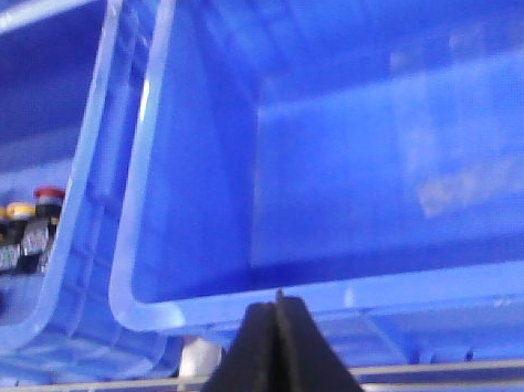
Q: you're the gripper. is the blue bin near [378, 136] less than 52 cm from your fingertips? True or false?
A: True.
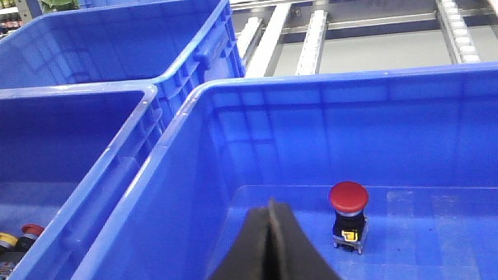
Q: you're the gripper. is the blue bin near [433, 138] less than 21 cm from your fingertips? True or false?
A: False.
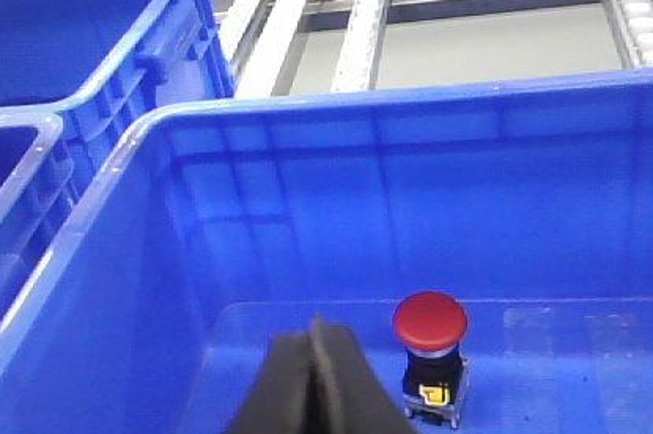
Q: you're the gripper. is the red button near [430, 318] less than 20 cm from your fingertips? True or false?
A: False.
